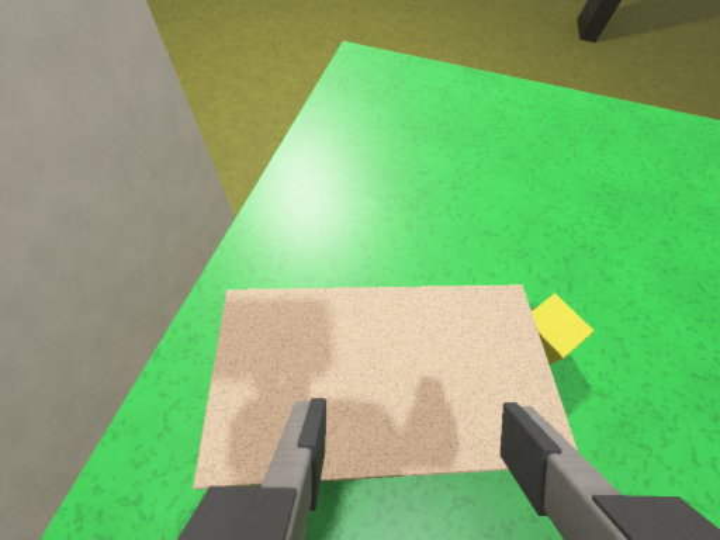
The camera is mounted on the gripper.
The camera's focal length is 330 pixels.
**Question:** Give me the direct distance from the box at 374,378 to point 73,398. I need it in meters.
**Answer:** About 0.698 meters

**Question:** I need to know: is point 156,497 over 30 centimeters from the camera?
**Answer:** Nope

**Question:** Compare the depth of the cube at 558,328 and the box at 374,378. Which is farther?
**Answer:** The cube

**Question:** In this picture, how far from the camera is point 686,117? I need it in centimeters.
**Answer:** About 45.4 centimeters

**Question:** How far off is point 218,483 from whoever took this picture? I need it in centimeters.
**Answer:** About 16.5 centimeters

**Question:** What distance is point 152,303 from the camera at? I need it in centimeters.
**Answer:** About 75.0 centimeters

